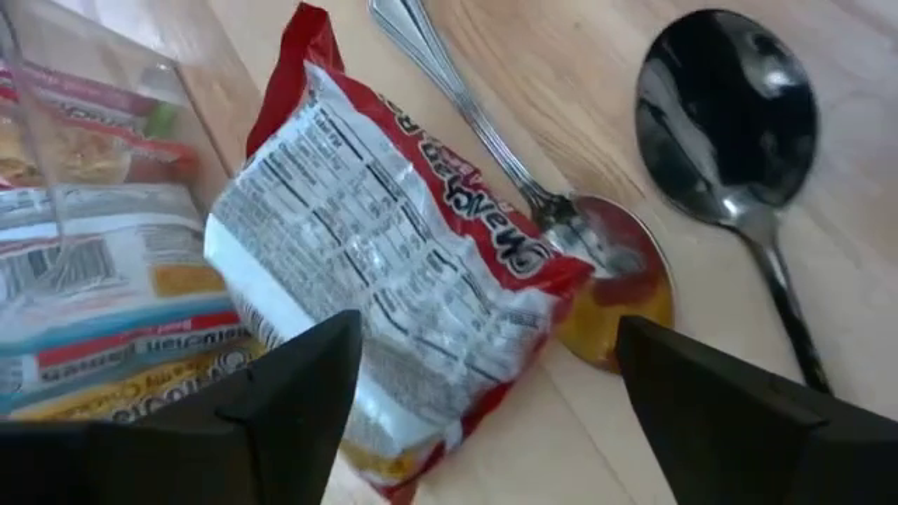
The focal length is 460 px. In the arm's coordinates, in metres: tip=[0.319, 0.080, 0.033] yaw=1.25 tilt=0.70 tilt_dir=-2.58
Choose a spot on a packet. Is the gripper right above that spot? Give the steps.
Packet: at (483, 407)
Where the gripper would land: (515, 328)
Gap right in the picture ≈ -0.014 m
Gap up in the picture ≈ -0.025 m
Picture right, in the arm's axes = (cos(yaw), sin(yaw)) = (cos(1.25), sin(1.25)) = (0.315, 0.949)
Picture up, in the arm's axes = (-sin(yaw), cos(yaw)) = (-0.949, 0.315)
Move = gap right × picture right + gap up × picture up = -0.014 × (0.315, 0.949) + (-0.025) × (-0.949, 0.315) = (0.019, -0.021) m
New position = tip + move = (0.319, 0.080) + (0.019, -0.021) = (0.338, 0.059) m
Length of the move = √(0.019² + (-0.021)²) = 0.028 m
Lined up (within 0.02 m)? 0.028 ≥ 0.02, so no
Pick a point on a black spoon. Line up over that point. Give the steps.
Black spoon: at (723, 97)
Where the gripper would land: (515, 328)
Gap right in the picture ≈ 0.048 m
Gap up in the picture ≈ 0.057 m
Picture right, in the arm's axes = (cos(yaw), sin(yaw)) = (cos(1.25), sin(1.25)) = (0.315, 0.949)
Picture up, in the arm's axes = (-sin(yaw), cos(yaw)) = (-0.949, 0.315)
Move = gap right × picture right + gap up × picture up = 0.048 × (0.315, 0.949) + 0.057 × (-0.949, 0.315) = (-0.039, 0.064) m
New position = tip + move = (0.319, 0.080) + (-0.039, 0.064) = (0.280, 0.144) m
Length of the move = √((-0.039)² + 0.064²) = 0.075 m
Lined up before the move (within 0.02 m)? 0.075 ≥ 0.02, so no
